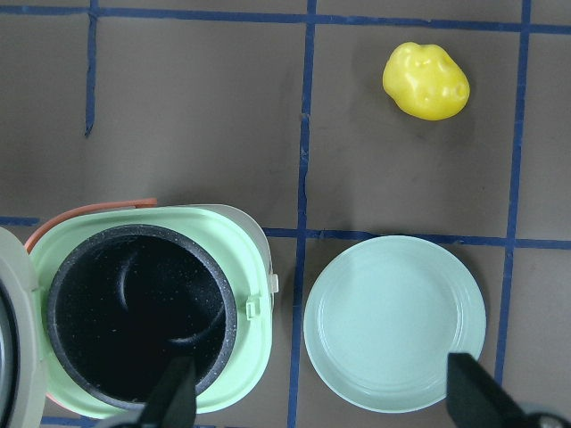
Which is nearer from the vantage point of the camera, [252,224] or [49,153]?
[252,224]

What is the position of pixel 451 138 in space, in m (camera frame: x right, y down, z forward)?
(0.179, -0.081, 0.462)

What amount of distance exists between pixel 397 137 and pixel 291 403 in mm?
331

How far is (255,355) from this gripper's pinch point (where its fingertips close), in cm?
16.9

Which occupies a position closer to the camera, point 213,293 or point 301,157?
point 213,293

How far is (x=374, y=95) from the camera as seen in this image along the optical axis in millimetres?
460

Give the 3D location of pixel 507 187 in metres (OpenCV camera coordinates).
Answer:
(0.244, -0.027, 0.464)

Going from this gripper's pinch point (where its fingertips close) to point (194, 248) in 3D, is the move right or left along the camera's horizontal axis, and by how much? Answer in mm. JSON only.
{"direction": "left", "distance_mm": 80}

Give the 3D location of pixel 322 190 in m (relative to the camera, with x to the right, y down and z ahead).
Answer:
(0.036, -0.024, 0.468)

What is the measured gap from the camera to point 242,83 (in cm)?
46.2

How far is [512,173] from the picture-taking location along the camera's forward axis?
463mm

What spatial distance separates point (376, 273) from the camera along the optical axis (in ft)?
1.51

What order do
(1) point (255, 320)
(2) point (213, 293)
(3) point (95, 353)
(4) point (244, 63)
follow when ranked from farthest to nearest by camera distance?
(4) point (244, 63) → (2) point (213, 293) → (3) point (95, 353) → (1) point (255, 320)

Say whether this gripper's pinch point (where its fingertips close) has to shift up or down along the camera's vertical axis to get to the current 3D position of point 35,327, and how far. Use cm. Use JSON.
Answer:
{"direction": "down", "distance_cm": 2.4}

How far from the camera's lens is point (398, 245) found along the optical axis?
451mm

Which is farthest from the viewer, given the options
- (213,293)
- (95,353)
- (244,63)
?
(244,63)

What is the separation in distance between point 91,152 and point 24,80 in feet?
0.36

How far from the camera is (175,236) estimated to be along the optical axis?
0.30m

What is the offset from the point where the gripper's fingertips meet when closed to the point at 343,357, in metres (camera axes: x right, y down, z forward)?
(0.048, 0.106, 0.308)

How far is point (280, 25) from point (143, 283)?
31.4 cm

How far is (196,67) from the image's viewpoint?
1.513 ft

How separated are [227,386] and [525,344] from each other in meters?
0.36

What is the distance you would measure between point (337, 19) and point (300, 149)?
0.15 meters

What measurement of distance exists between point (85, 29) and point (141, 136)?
0.13 metres

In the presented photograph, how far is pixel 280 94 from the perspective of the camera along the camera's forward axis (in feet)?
1.51

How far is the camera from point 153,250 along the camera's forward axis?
40.3 cm

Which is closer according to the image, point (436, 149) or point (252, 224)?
point (252, 224)
